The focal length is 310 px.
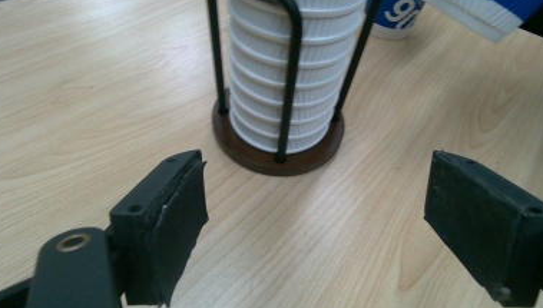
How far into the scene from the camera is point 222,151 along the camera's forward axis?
240 mm

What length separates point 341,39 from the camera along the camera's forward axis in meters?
0.167

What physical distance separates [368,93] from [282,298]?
20.8cm

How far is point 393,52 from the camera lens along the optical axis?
35.4 centimetres

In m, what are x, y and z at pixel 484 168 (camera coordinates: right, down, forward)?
(0.058, 0.004, 0.082)

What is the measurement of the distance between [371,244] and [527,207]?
0.146 m

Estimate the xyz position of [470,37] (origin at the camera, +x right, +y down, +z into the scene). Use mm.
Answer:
(261, -152, 394)

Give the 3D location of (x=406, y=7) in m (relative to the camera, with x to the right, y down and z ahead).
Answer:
(0.150, -0.163, 0.337)

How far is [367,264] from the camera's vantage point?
19.2 cm

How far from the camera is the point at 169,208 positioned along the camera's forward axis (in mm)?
75

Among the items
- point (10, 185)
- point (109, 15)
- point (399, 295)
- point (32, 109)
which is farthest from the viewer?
point (109, 15)

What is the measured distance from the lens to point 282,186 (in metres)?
0.224

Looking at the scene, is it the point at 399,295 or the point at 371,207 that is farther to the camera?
the point at 371,207

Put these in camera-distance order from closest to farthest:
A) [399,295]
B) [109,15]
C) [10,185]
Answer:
[399,295] → [10,185] → [109,15]

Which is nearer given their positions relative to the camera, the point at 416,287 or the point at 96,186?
the point at 416,287

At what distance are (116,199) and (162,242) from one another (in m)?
0.155

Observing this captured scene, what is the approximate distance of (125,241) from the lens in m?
0.066

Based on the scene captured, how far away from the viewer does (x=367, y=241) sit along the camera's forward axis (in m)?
0.202

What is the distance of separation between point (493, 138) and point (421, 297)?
0.179 m

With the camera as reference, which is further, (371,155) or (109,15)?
(109,15)

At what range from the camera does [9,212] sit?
0.195 m

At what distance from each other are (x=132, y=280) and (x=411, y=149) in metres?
0.243

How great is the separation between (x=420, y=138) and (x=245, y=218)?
0.170m
